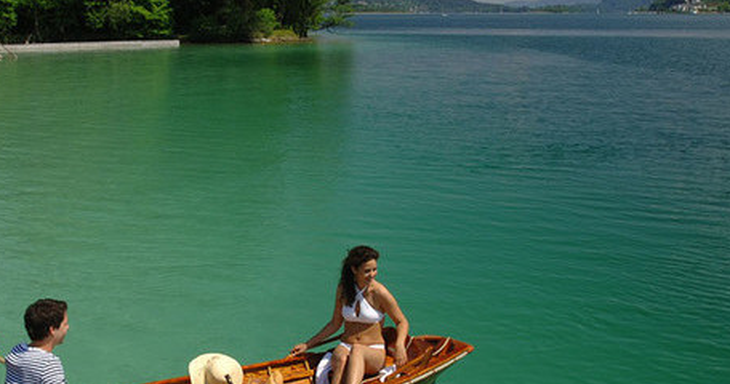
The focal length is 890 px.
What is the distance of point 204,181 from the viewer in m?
16.8

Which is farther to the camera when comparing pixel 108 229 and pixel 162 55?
pixel 162 55

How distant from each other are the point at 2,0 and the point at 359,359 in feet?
177

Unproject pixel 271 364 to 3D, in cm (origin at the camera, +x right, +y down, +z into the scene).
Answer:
(-77, 140, 726)

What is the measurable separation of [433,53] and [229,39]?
48.2ft

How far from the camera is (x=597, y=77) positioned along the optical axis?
146 ft

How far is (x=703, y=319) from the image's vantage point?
10.3m

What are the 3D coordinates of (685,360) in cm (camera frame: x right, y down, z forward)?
(307, 164, 917)

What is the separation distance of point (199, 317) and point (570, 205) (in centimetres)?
801

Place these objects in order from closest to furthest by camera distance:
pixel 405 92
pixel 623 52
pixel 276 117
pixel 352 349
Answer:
1. pixel 352 349
2. pixel 276 117
3. pixel 405 92
4. pixel 623 52

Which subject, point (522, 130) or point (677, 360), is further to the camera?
point (522, 130)

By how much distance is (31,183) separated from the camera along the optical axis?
16.0m

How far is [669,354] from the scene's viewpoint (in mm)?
9300

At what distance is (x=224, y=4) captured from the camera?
64.7 metres

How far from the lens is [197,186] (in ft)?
53.7

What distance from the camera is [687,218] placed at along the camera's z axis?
14939 mm

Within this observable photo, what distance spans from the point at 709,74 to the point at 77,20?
38.6 meters

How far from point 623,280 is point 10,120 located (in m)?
18.2

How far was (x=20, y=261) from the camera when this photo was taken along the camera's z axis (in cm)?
1127

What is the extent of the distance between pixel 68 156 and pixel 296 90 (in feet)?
51.9

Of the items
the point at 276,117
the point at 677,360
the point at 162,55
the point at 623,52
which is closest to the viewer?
the point at 677,360

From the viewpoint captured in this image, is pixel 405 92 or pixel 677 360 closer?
pixel 677 360

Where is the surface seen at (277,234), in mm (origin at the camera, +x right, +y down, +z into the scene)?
(-1310, 629, 13229)
